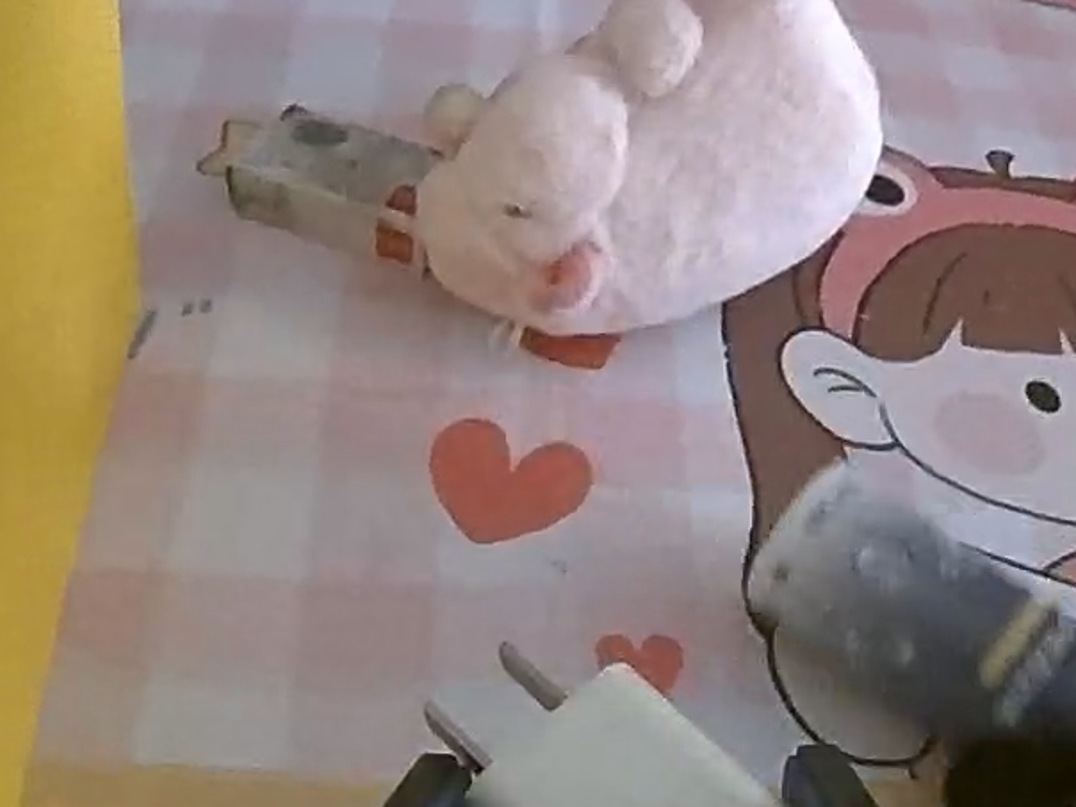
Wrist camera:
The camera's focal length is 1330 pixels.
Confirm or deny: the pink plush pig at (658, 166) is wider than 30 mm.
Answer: Yes
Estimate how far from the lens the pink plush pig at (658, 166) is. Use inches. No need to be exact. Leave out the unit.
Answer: 11
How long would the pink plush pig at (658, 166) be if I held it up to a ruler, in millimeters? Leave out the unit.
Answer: 106
